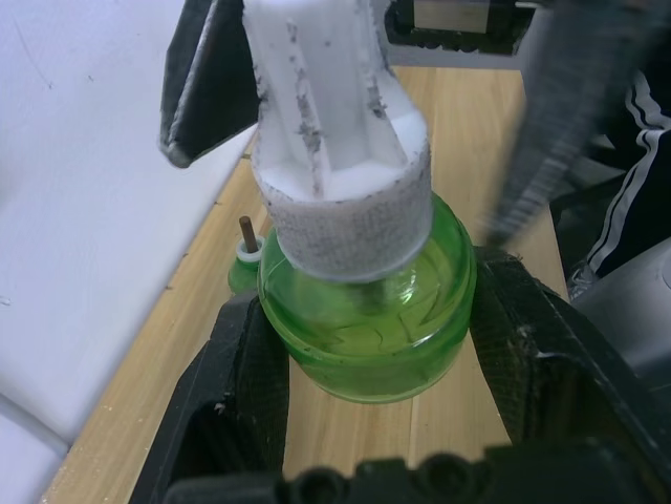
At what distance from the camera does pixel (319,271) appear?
65 millimeters

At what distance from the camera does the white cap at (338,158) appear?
57 millimeters

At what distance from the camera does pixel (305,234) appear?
61 millimeters

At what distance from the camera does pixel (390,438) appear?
254 millimeters

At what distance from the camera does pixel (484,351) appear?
80 millimeters

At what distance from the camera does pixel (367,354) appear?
72 millimeters

